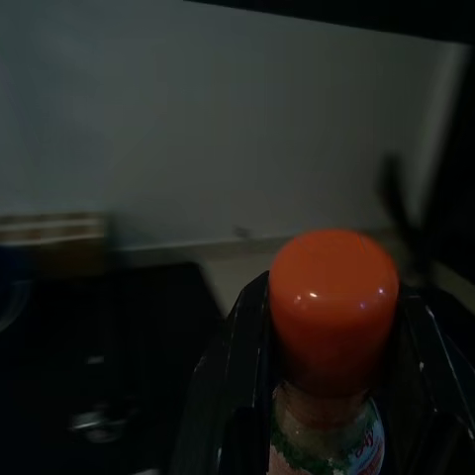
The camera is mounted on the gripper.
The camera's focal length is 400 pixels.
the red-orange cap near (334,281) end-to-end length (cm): 3.6
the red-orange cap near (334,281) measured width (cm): 2.3
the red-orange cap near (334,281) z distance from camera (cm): 7.4
